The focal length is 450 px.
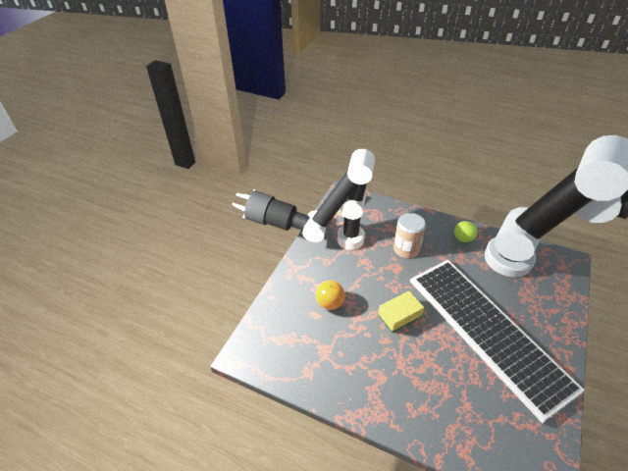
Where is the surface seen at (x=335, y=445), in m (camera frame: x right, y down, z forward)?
(0.083, 0.828, 1.769)

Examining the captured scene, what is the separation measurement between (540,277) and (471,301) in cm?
22.8

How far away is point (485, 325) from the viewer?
42.70 inches

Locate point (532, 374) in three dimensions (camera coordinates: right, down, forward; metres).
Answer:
(0.486, 0.309, 1.000)

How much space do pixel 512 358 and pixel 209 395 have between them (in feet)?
4.35

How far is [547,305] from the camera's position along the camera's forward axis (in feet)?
3.75

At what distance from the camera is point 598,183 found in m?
0.92

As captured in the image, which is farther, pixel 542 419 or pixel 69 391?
pixel 69 391

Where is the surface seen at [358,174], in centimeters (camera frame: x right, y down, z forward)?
(10.7, -14.8, 108.2)

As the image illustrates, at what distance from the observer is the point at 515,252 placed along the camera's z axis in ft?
3.77

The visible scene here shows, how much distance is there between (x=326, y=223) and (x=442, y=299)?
0.36 metres

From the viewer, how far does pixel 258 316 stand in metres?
1.13

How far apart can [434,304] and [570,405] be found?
35.6 centimetres

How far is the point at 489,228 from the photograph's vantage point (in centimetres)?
133.2

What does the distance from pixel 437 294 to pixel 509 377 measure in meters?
0.25

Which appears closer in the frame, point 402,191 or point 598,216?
point 598,216

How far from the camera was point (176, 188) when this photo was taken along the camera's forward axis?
284.6cm

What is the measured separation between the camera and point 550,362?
1.02 m

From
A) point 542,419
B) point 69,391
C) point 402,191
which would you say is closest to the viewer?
point 542,419

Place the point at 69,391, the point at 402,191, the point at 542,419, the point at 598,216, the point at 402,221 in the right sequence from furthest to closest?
the point at 402,191 > the point at 69,391 > the point at 402,221 > the point at 598,216 > the point at 542,419

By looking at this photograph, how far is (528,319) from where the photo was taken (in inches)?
43.87

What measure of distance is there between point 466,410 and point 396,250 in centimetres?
45.3
